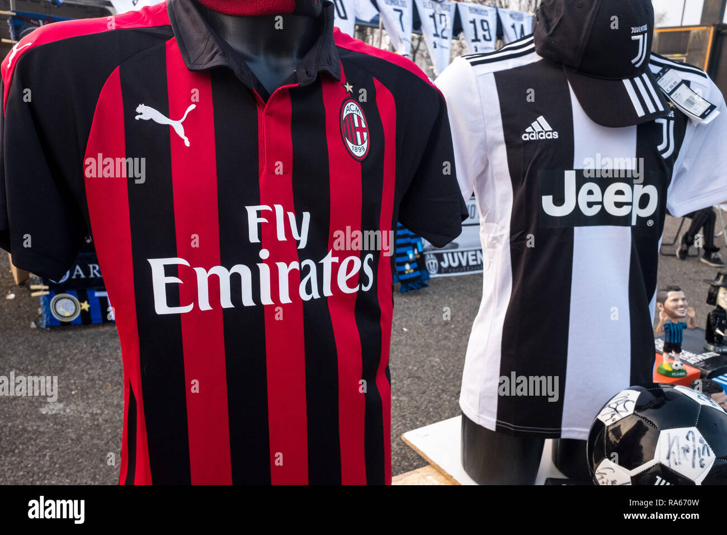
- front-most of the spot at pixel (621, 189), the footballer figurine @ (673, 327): The spot at pixel (621, 189).
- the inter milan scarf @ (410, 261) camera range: 267.3 cm.
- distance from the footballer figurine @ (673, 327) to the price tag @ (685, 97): 48.3 cm.
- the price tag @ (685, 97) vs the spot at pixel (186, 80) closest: The spot at pixel (186, 80).
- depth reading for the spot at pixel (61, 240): 72.9 cm.
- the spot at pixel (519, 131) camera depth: 97.1 cm.
